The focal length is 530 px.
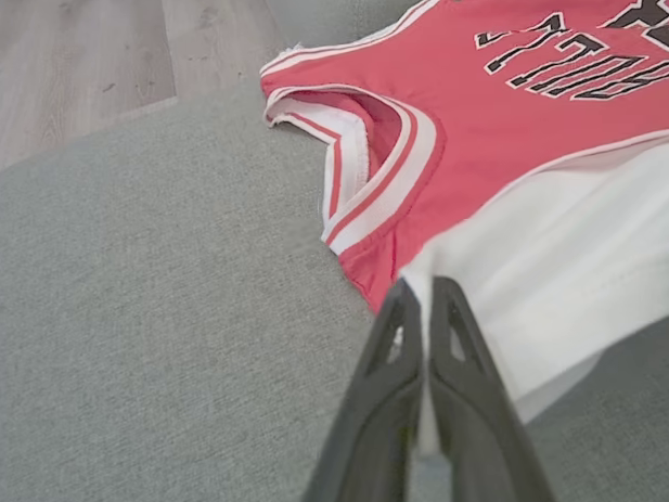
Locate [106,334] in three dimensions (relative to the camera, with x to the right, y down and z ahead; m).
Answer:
(-0.102, 0.038, 0.260)

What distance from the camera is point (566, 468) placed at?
16.6cm

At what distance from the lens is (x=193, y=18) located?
148.1 centimetres

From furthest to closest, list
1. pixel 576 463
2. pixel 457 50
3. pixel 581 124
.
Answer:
pixel 457 50, pixel 581 124, pixel 576 463

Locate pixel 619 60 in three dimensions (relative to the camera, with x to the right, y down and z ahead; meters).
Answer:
(0.157, -0.107, 0.271)

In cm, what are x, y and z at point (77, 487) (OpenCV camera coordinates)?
(-9.5, 8.9, 21.3)

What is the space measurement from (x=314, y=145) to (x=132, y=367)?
0.501 ft

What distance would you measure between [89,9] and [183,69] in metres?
0.65

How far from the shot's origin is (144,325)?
0.26 meters

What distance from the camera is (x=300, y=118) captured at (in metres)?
0.33

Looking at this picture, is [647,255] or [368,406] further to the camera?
[647,255]

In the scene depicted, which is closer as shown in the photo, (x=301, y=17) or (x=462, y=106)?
(x=462, y=106)

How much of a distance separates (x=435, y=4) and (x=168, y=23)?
1278 millimetres

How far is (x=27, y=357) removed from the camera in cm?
26.8

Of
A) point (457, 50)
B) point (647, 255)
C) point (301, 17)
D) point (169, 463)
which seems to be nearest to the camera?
point (647, 255)

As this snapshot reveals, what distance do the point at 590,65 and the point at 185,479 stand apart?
281 millimetres

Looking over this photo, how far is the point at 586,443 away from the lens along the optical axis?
16.9 cm

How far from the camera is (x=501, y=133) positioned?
0.25 m

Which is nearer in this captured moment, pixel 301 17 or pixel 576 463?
pixel 576 463

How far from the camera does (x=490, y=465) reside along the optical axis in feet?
0.21

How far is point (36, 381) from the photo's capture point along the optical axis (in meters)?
0.26

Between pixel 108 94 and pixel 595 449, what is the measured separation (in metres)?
1.32

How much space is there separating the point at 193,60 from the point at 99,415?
1.21 metres
